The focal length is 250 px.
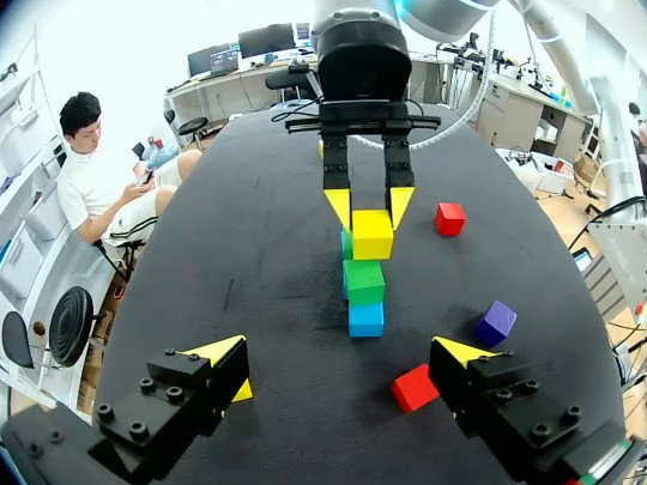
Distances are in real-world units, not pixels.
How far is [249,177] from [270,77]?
140.6cm

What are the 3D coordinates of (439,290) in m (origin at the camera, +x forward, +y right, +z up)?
(0.251, 0.125, -0.052)

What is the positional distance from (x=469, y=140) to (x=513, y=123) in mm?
1554

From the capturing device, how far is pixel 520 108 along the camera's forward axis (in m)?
1.248

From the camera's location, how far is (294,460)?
0.152 m

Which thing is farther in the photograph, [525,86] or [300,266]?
[525,86]

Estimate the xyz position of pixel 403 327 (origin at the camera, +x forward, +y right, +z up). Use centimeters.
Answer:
(22.8, 7.7, -8.3)

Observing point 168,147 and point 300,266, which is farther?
point 168,147

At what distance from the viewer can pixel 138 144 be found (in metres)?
1.726

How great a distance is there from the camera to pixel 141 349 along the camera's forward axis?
0.225m

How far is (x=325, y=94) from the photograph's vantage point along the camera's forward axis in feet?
0.598

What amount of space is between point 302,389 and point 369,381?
60 mm

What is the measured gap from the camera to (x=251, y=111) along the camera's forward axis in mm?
2747

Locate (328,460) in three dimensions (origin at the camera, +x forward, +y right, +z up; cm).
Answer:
(15.1, 0.1, -18.0)

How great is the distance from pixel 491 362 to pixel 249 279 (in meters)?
0.262

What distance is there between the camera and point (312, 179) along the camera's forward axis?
0.408 metres

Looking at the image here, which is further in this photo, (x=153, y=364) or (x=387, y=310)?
(x=387, y=310)

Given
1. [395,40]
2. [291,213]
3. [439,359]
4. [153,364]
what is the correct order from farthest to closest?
[291,213] → [395,40] → [439,359] → [153,364]

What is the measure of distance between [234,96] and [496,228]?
3.200 metres

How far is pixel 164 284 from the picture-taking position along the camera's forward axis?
28.9 cm

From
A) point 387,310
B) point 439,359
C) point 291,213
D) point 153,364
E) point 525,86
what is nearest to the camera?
point 153,364

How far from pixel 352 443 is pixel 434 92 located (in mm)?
3096

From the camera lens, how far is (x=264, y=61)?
6.709ft
